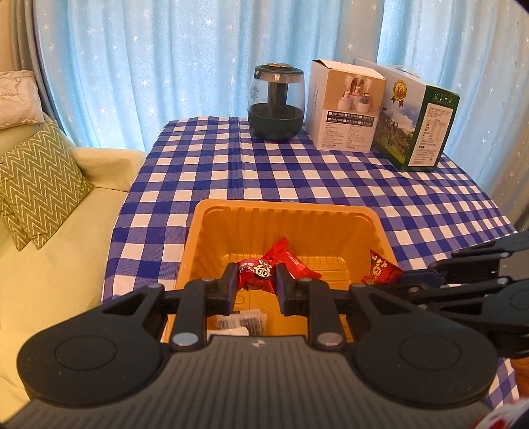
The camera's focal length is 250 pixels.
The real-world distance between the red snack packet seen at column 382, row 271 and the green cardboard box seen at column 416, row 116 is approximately 382 millimeters.
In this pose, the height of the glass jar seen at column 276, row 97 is 156 millimeters.
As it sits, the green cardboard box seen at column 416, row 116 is 193 millimeters tall.
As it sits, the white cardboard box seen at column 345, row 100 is 180 millimeters tall.
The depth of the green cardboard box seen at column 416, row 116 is 384 millimeters.
